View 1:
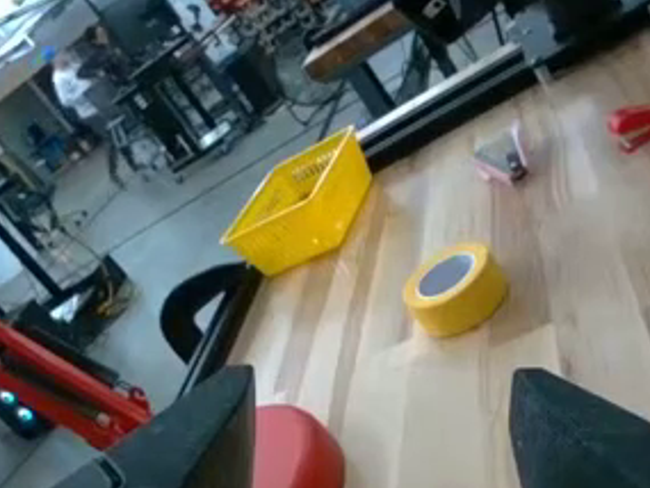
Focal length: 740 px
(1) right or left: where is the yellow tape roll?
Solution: right
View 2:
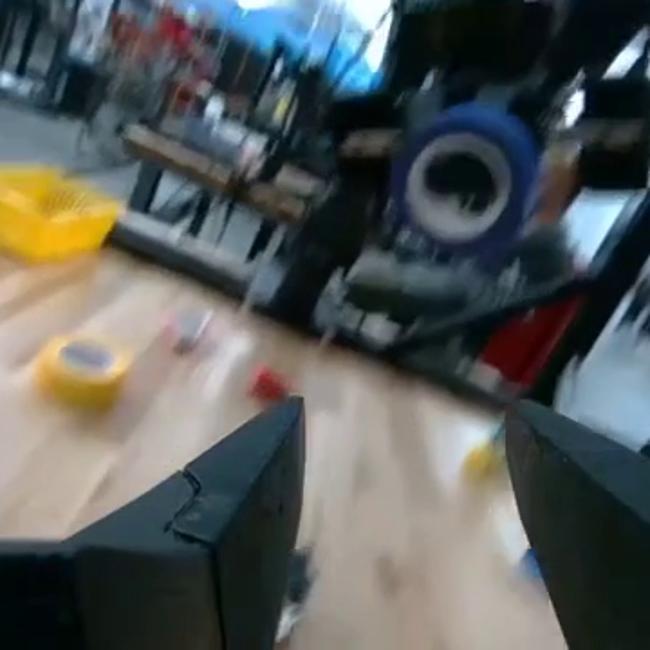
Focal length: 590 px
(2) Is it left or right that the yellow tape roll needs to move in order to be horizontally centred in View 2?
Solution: right
